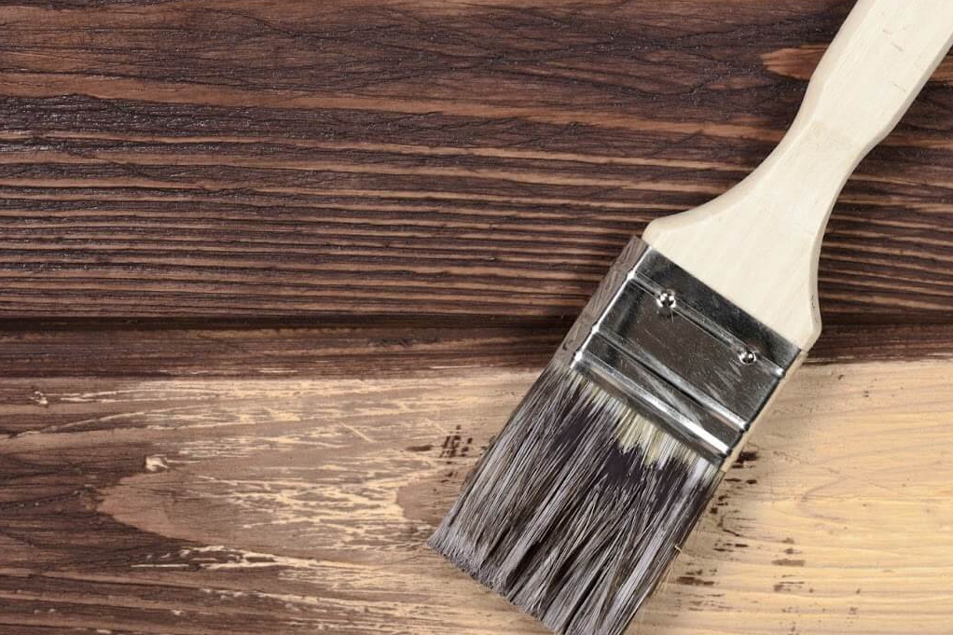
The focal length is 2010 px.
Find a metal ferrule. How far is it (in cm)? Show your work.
Position in the image: (679, 352)
Edge pixels: (596, 295), (763, 407)
Size in pixels = √((763 - 596)² + (407 - 295)²) = 201 px
Actual size ≈ 5.0 cm
Distance = focal length · actual size / size in pixels = 2010 · 5.0 / 201 = 50.0 cm
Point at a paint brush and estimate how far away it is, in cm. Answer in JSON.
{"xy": [724, 292], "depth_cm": 49.9}
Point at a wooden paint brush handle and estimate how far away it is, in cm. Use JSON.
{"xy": [863, 84], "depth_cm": 49.3}
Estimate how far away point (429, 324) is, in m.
0.544
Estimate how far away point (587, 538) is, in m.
0.506
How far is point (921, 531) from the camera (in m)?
0.537
